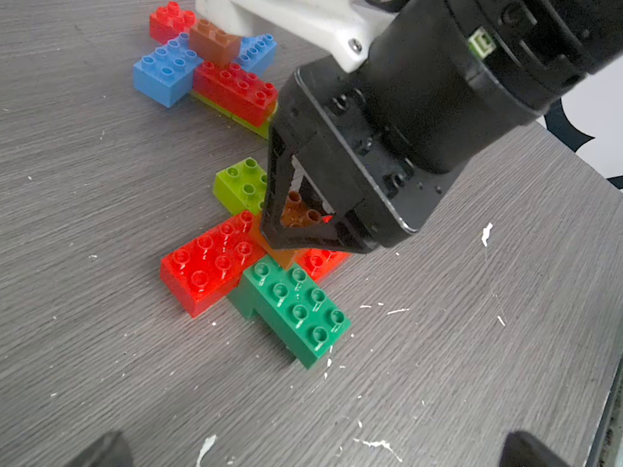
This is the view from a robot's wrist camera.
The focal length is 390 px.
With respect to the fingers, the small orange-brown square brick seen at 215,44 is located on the left.
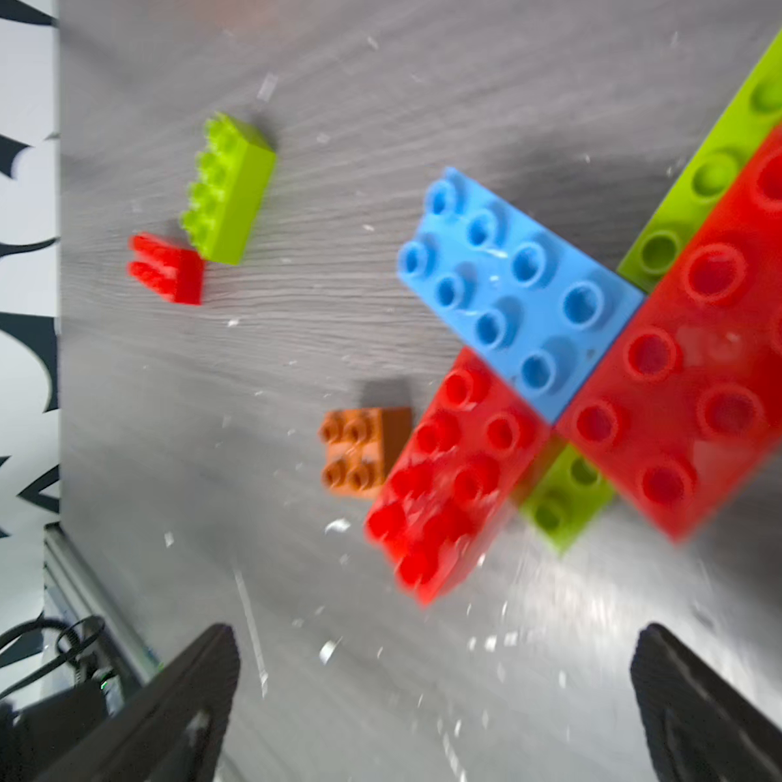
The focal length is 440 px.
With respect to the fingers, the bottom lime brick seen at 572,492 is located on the right.
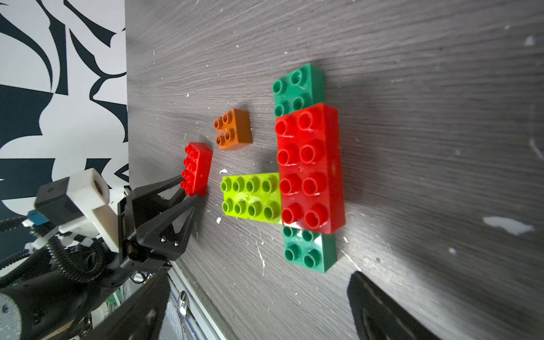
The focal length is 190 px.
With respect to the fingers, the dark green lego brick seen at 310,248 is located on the right.
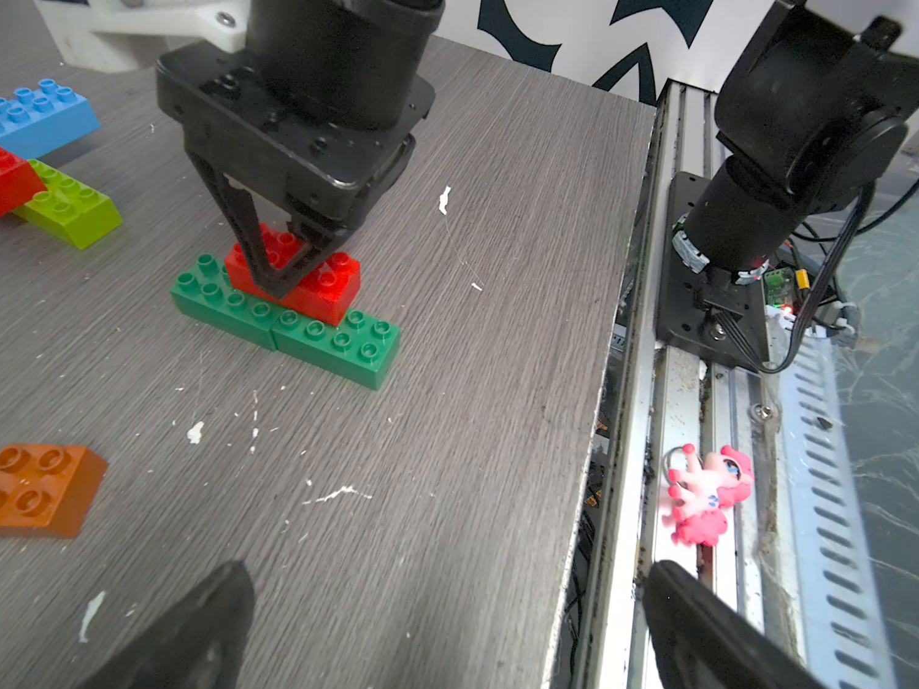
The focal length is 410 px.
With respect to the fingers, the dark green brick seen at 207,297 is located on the left.
